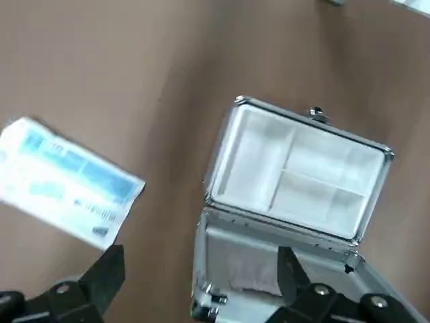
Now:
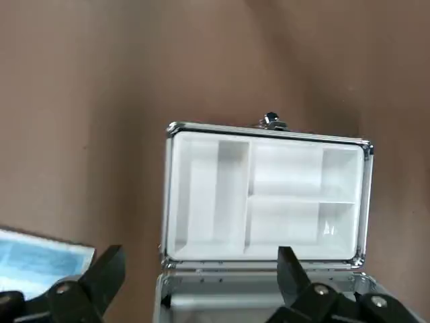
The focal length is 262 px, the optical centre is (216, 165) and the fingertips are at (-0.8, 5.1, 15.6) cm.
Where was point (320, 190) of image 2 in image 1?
[340, 179]
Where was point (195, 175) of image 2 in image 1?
[244, 142]
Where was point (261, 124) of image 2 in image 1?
[307, 114]
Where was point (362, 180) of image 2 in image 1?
[376, 179]
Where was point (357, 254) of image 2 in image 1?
[356, 236]
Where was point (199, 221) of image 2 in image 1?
[238, 178]
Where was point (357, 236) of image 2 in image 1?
[359, 222]
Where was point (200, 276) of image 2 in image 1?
[232, 217]
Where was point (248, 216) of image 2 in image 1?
[277, 185]
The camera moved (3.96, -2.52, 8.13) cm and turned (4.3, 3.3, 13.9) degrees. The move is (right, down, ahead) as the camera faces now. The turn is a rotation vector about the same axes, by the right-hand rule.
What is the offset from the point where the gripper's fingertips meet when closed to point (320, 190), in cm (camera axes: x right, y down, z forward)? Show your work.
In image 1: (340, 179)
Lens distortion: small
With the camera's turn undone = (340, 179) rotated by (-4.3, -3.3, -13.9) degrees = (324, 170)
Disparity in y = 170 - 190 = -20 px
Pixels from centre = 170 - 165 = 5 px
Depth = (focal length * move down - pixels from centre * move ahead) / disparity = (262 * (-2.52) - 5 * 8.13) / (-20) = (-660.24 - 40.65) / (-20) = -700.89 / (-20) = 35.0 cm
Right of the camera: about 14.1 cm
Down from the camera: about 3.4 cm
Offset = (right, down, depth) - fingertips = (14.1, 3.4, 35.0) - (-0.8, 5.1, 15.6) = (14.9, -1.7, 19.4) cm
Would closing now pinch that exact spot? no
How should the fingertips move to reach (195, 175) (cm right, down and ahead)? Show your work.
In image 1: (244, 142)
Lens distortion: small
With the camera's turn undone = (244, 142) rotated by (-4.3, -3.3, -13.9) degrees = (225, 157)
Disparity in x = 225 - 195 = 30 px
Pixels from centre = 225 - 216 = 9 px
Depth = (focal length * move right - pixels from centre * move ahead) / disparity = (262 * 3.96 - 9 * 8.13) / 30 = (1037.52 - 73.17) / 30 = 964.35 / 30 = 32.1 cm
Right of the camera = (x - centre x) * depth / focal length = (195 - 216) * 32.1 / 262 = -2.6 cm
Down from the camera = (y - centre y) * depth / focal length = (175 - 165) * 32.1 / 262 = 1.2 cm
Offset = (right, down, depth) - fingertips = (-2.6, 1.2, 32.1) - (-0.8, 5.1, 15.6) = (-1.8, -3.9, 16.5) cm
Would closing now pinch that exact spot? no
